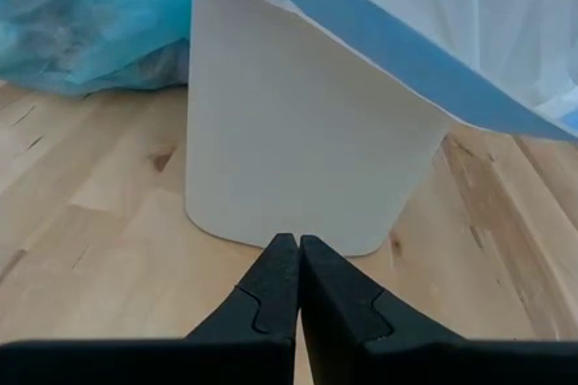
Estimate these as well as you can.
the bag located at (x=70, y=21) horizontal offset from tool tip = Left by 0.183 m
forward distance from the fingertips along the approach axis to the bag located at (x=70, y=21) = 0.303 m
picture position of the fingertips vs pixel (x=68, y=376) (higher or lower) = Higher
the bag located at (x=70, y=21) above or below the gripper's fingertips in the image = Above
